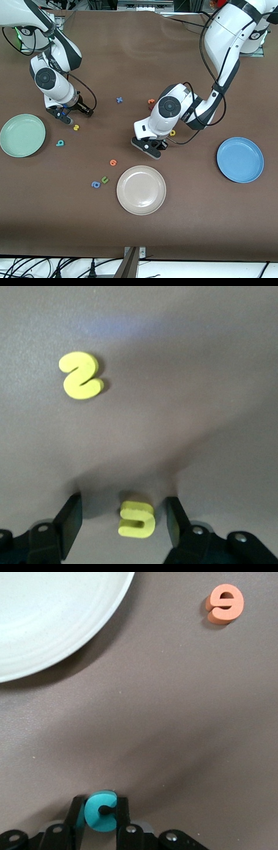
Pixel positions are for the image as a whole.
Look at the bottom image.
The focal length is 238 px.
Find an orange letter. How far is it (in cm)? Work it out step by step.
Location: (224, 603)
Edge pixels: (209, 620), (239, 590)
Size in pixels = sqrt((239 - 209)^2 + (620 - 590)^2) = 42 px
True size ≈ 2.9 cm
Depth = focal length * true size / size in pixels = 238 * 2.9 / 42 = 16.4 cm
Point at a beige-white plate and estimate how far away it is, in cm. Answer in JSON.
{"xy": [9, 627], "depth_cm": 15.3}
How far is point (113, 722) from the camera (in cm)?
16.3
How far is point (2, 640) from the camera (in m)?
0.152
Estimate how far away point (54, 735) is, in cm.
15.9
